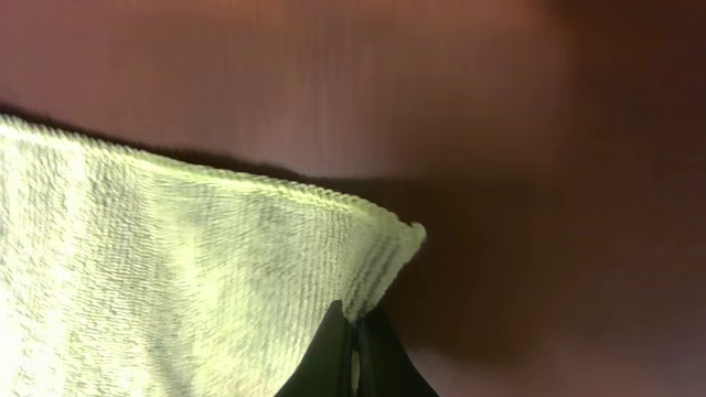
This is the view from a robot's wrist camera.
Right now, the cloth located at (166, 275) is 2.3 inches from the gripper tips.
